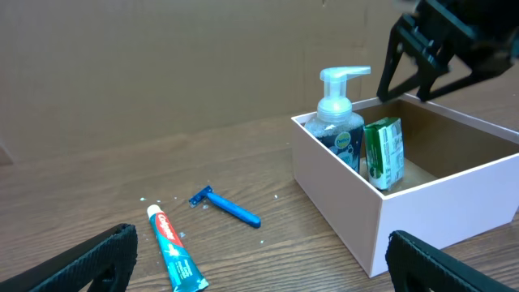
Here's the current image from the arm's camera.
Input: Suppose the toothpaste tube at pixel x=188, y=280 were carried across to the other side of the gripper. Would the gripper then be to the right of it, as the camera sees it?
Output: no
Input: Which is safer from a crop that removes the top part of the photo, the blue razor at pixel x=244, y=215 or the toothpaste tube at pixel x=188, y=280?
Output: the toothpaste tube
